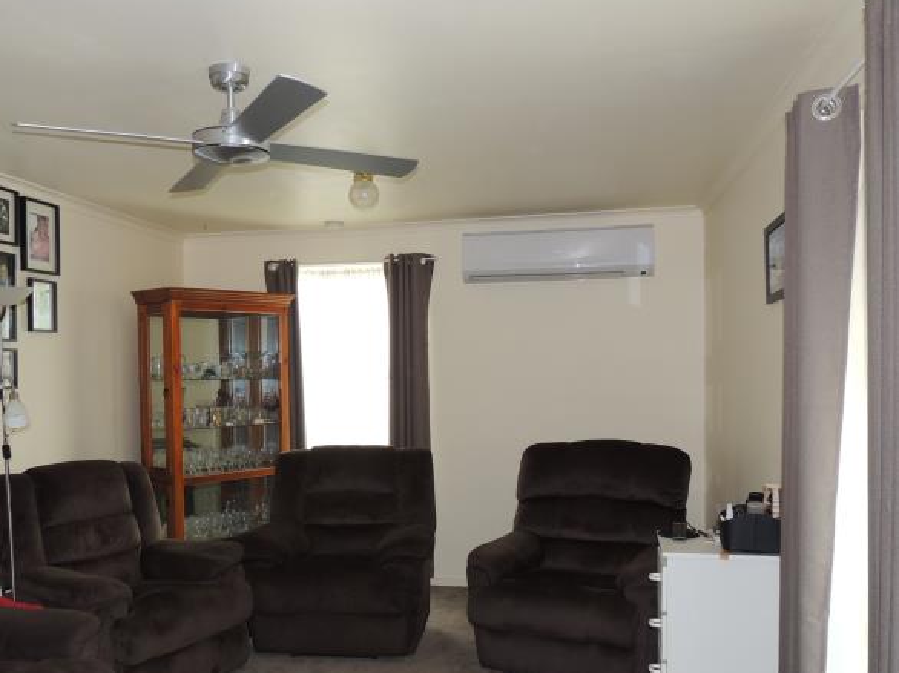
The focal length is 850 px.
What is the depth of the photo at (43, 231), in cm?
429.9
